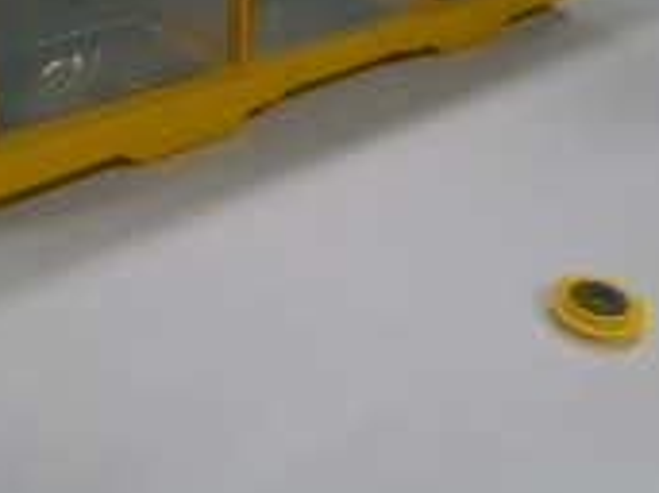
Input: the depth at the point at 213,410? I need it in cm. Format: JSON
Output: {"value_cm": 23.0}
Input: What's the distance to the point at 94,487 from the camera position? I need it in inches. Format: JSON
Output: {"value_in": 8.0}
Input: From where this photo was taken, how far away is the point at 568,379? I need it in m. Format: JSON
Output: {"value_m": 0.254}
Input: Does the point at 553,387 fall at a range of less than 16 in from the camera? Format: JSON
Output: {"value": true}
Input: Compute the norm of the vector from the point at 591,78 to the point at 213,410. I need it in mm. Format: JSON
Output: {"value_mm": 293}
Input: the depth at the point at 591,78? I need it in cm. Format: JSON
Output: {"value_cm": 43.6}
